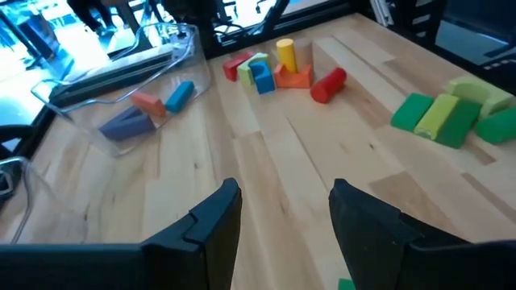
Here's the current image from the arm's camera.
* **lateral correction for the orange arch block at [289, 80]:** Right
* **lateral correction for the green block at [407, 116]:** Right
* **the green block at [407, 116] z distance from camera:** 32.8cm
